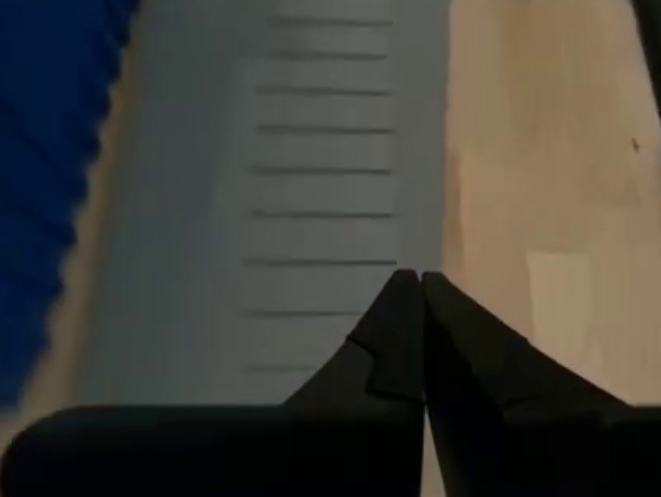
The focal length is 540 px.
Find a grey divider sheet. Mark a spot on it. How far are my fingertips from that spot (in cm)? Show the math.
Where the fingertips would meet: pixel (423, 296), depth ≈ 11.0 cm
Grey divider sheet: pixel (279, 196), depth ≈ 35.6 cm
Ahead = object depth − fingertip depth = 35.6 − 11.0 = 24.6 cm
Right of the fingertips ≈ -7.2 cm
Down from the fingertips ≈ -2.3 cm
Total distance = √(ahead² + right² + down²) = √(24.6² + (-7.2)² + (-2.3)²) = 25.7 cm
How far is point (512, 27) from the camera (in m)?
0.43
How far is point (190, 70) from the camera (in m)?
0.39
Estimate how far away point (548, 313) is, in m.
0.34
